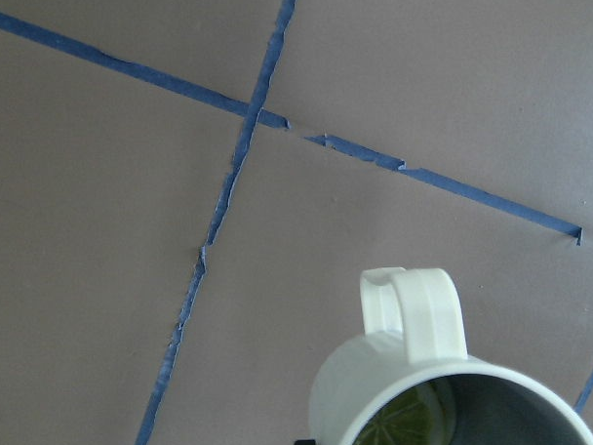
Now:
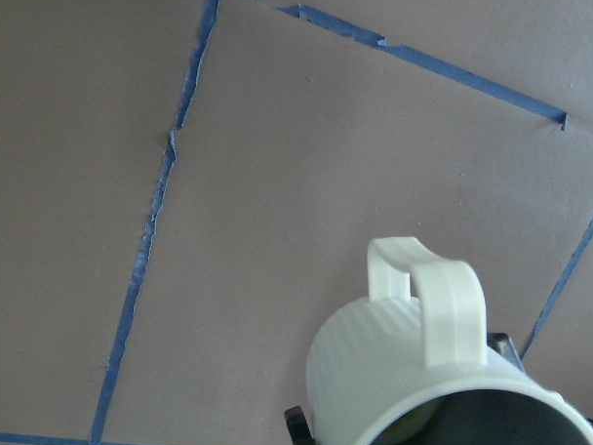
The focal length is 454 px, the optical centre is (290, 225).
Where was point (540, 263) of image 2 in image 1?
[563, 373]
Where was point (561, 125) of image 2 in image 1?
[576, 239]
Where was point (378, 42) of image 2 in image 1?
[399, 166]
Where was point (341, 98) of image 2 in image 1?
[363, 215]
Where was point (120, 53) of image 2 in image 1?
[160, 178]
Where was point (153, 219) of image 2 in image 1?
[180, 328]
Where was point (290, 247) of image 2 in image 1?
[311, 355]
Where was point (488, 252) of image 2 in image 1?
[509, 361]
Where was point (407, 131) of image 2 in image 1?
[426, 245]
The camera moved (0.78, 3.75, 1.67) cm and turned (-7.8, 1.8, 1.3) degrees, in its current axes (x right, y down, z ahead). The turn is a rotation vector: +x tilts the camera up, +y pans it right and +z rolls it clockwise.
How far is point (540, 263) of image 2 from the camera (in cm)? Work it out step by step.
In image 1: (563, 373)
Lens distortion: small
Without the rotation = (563, 373) rotated by (7.8, -1.8, -1.3) degrees = (538, 299)
Shift in y = 299 - 263 = 36 px
Pixels from centre = 299 - 225 = 74 px
Depth = (focal length * move down - pixels from centre * move ahead) / shift = (454 * 3.75 - 74 * 1.67) / 36 = (1702.5 - 123.58) / 36 = 1578.92 / 36 = 43.9 cm
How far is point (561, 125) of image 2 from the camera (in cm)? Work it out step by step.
In image 1: (576, 239)
Lens distortion: small
Without the rotation = (576, 239) rotated by (7.8, -1.8, -1.3) degrees = (558, 171)
Shift in y = 171 - 125 = 46 px
Pixels from centre = 171 - 225 = -54 px
Depth = (focal length * move down - pixels from centre * move ahead) / shift = (454 * 3.75 - (-54) * 1.67) / 46 = (1702.5 - (-90.18)) / 46 = 1792.68 / 46 = 39.0 cm
